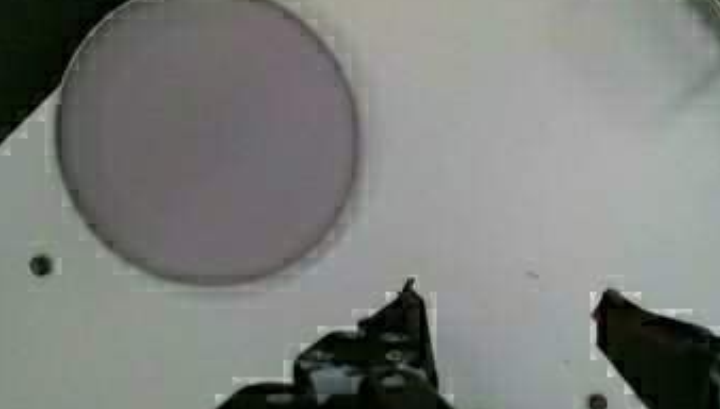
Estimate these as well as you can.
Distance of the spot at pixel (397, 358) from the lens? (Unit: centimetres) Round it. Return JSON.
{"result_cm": 12}
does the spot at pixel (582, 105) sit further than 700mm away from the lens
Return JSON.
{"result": false}
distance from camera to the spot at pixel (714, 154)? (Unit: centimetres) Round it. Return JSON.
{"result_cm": 52}
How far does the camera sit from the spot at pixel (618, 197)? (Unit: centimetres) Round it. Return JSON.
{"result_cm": 53}
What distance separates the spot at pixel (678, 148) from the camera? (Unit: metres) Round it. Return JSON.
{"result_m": 0.53}
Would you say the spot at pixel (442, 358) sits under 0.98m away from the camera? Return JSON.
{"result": true}
